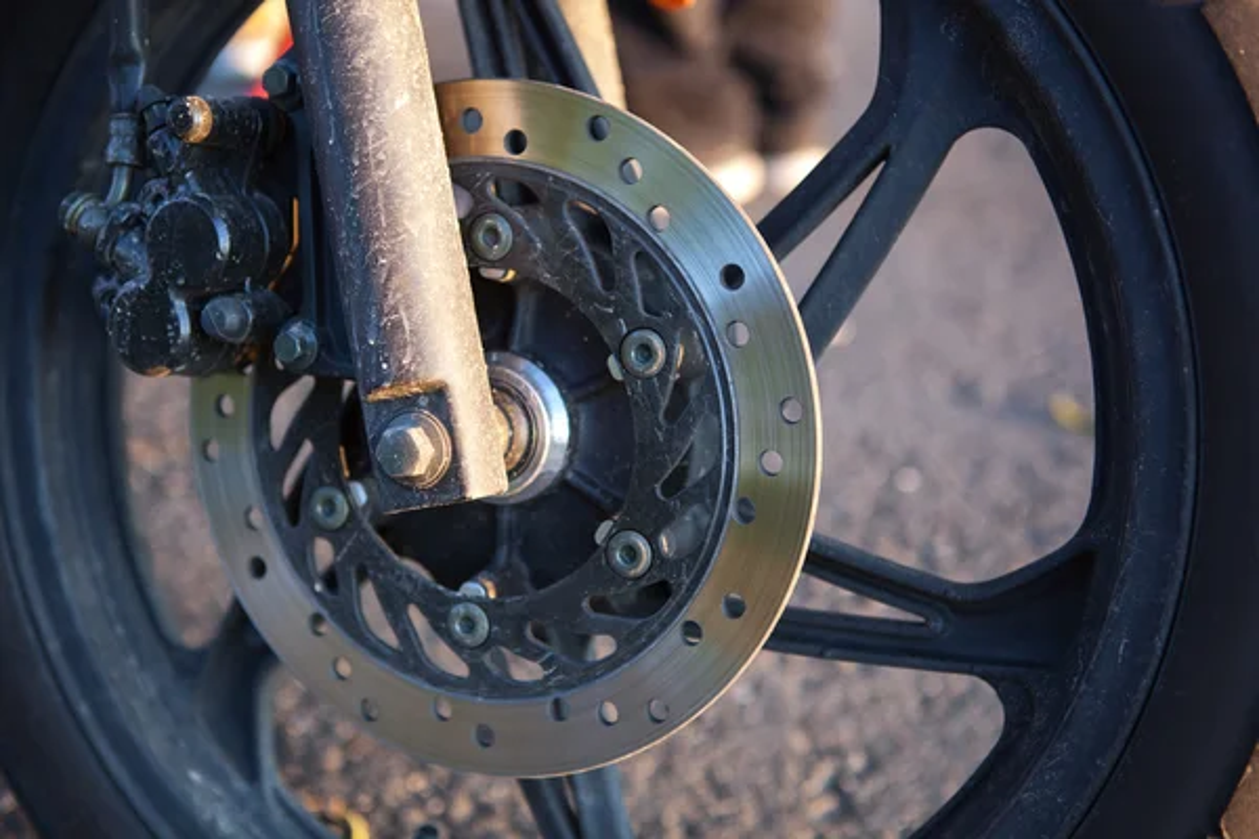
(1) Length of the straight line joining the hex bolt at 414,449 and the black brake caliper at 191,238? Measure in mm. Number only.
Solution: 131
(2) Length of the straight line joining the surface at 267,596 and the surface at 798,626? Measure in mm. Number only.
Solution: 196
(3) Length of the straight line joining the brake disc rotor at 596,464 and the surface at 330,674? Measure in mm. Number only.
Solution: 129
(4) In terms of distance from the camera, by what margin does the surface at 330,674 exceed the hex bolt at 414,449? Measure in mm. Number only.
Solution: 126
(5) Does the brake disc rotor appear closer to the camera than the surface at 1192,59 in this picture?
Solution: No
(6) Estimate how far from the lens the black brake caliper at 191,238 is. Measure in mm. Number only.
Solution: 769
